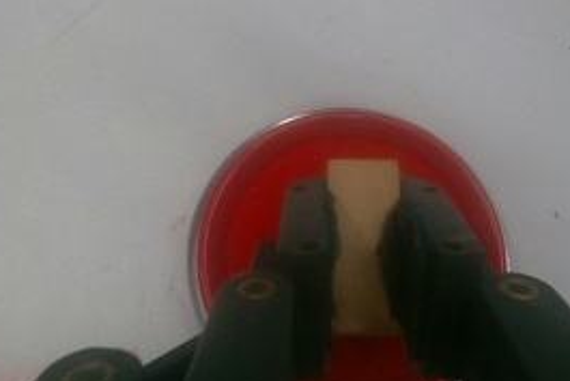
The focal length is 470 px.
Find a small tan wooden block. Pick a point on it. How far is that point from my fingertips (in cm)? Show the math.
Where the fingertips would meet: at (358, 240), depth ≈ 11.2 cm
Small tan wooden block: at (364, 179), depth ≈ 9.9 cm
Ahead = object depth − fingertip depth = 9.9 − 11.2 = -1.3 cm
Right of the fingertips ≈ 0.0 cm
Down from the fingertips ≈ -1.4 cm
Total distance = √(ahead² + right² + down²) = √((-1.3)² + 0.0² + (-1.4)²) = 1.9 cm
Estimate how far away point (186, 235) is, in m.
0.126
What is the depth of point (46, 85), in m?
0.137
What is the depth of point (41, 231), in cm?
12.4
